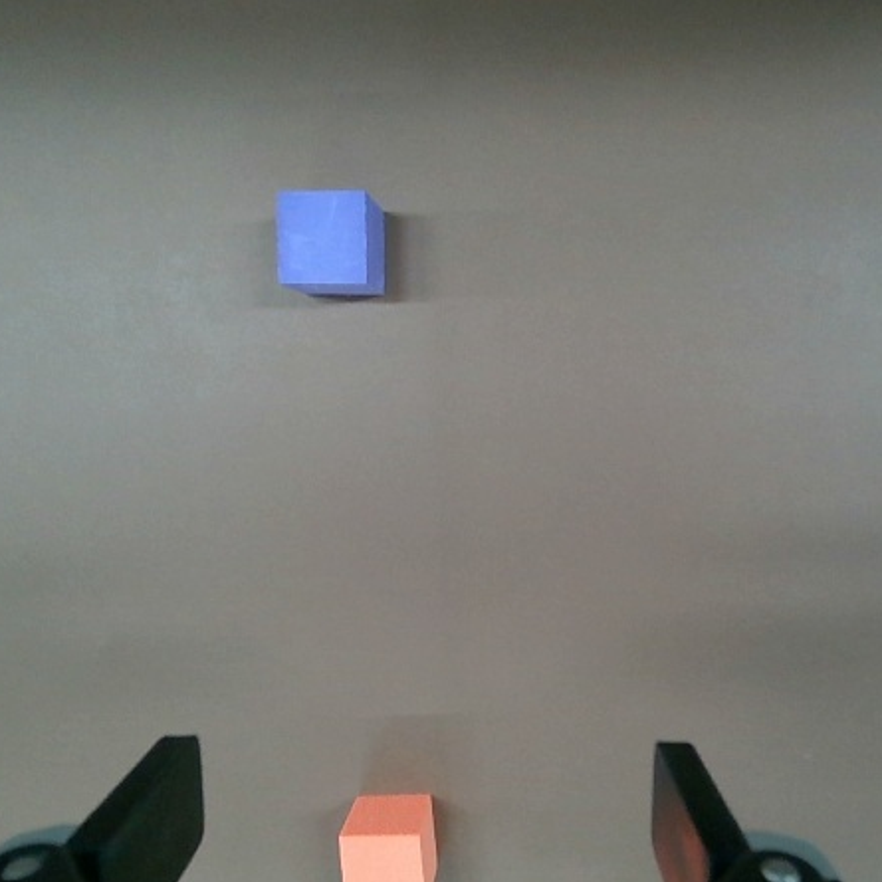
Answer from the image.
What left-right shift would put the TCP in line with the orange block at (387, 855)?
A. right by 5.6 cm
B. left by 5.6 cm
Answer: B.
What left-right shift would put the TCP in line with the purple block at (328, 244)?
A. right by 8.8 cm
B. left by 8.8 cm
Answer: B.
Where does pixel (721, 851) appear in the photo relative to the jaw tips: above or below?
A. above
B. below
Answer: B.
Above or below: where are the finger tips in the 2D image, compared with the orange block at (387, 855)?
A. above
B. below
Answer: A.
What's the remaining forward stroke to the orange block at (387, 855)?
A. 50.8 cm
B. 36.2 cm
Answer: B.
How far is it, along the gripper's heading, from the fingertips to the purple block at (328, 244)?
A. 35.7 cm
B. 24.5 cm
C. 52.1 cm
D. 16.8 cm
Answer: A.
